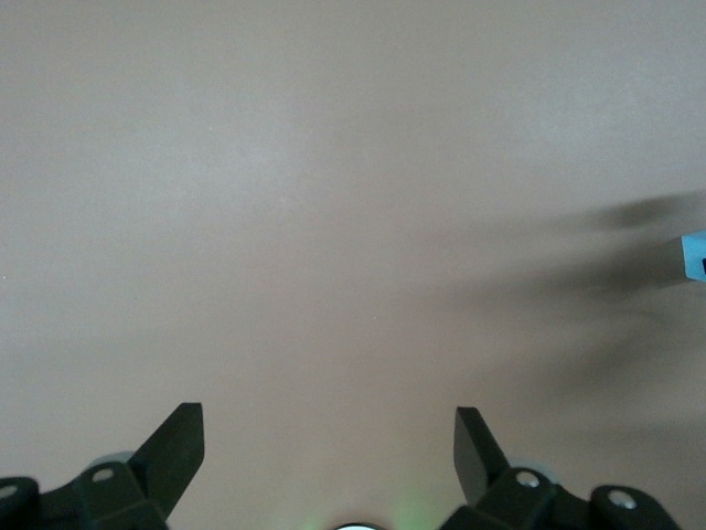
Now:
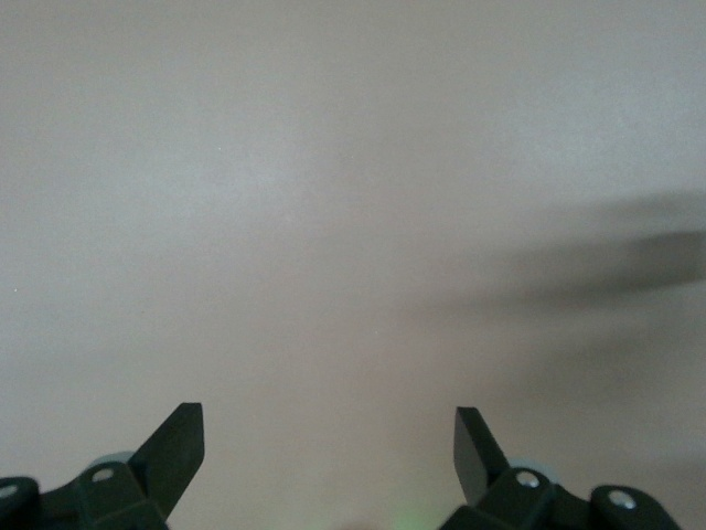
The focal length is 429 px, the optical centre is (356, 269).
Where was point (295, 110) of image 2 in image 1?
[288, 87]
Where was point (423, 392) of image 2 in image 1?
[423, 379]
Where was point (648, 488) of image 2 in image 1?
[653, 474]
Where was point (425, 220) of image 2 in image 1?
[425, 201]
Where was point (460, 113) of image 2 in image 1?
[462, 88]
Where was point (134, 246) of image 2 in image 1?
[124, 231]
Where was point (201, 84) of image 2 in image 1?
[190, 60]
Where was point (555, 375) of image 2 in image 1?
[560, 361]
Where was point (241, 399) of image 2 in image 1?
[237, 386]
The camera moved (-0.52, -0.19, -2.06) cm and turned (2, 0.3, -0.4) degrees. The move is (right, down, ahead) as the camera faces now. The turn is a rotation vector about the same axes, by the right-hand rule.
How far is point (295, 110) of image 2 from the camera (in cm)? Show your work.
Same point in image 1: (288, 87)
Lens distortion: small
Without the rotation = (288, 87) rotated by (-2, -0.3, 0.4) degrees = (288, 104)
Shift in x = 288 - 295 = -7 px, too small to triangulate
Estimated depth ~ 59.9 cm
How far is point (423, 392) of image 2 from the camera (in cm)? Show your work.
Same point in image 1: (423, 379)
Lens distortion: small
Without the rotation = (423, 379) rotated by (-2, -0.3, 0.4) degrees = (421, 395)
Shift in y = 395 - 392 = 3 px, too small to triangulate
Estimated depth ~ 64.3 cm
